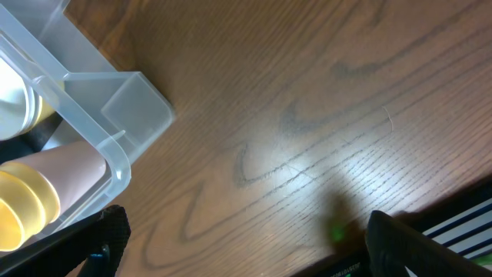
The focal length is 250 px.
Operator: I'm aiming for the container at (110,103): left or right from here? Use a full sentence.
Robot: To grasp the container at (110,103), the jaws have to slide left.
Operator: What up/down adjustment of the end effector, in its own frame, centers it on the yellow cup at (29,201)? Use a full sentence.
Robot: The gripper's vertical error to the yellow cup at (29,201), expressed in its own frame, is 6.7 cm down.
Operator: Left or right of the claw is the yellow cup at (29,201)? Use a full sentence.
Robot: To reach the yellow cup at (29,201), the hand has to go left.
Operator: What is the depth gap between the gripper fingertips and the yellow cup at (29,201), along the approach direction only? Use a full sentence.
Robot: The forward distance from the fingertips along the gripper's pointing direction to the yellow cup at (29,201) is 9.7 cm.
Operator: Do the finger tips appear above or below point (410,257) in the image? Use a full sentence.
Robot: The finger tips appear above point (410,257) in the image.
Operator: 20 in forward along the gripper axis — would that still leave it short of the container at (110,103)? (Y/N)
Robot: N
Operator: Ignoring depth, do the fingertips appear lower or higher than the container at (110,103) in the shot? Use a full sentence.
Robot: In the shot, the fingertips appear lower than the container at (110,103).
